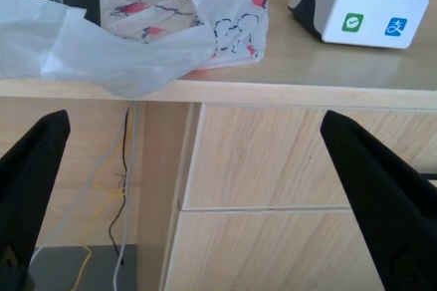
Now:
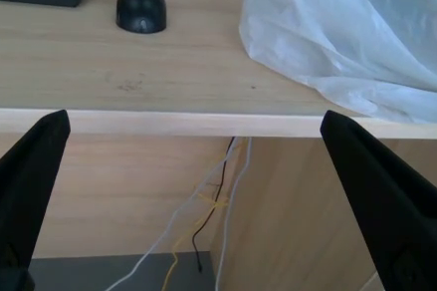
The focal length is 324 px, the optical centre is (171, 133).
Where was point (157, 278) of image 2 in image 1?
[73, 270]
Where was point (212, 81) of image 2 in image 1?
out of view
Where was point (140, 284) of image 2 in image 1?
[55, 275]
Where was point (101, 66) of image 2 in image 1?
out of view
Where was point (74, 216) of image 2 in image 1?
out of view
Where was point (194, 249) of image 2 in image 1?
[112, 242]
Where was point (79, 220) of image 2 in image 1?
out of view
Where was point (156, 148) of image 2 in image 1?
hidden
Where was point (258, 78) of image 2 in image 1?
out of view
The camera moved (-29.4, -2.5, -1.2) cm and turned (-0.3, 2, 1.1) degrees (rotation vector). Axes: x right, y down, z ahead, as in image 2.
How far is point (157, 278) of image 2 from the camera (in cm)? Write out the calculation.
Match in image 1: (73, 270)
Lens distortion: small
Corrected for the turn = (73, 270) rotated by (0.3, -2, -1.1) degrees = (63, 271)
Parallax in x = 63 − 157 = -94 px
Pixels from centre = 63 − 171 = -108 px
Depth = (focal length × move right − pixels from centre × move ahead) ÷ parallax = (324 × (-29.4) − (-108) × (-1.2)) ÷ (-94) = (-9525.6 − 129.6) ÷ (-94) = -9655.2 ÷ (-94) = 102.7 cm
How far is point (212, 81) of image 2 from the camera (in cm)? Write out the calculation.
Match in image 1: out of view, so can't triangulate
Depth by eye ≈ 24.8 cm
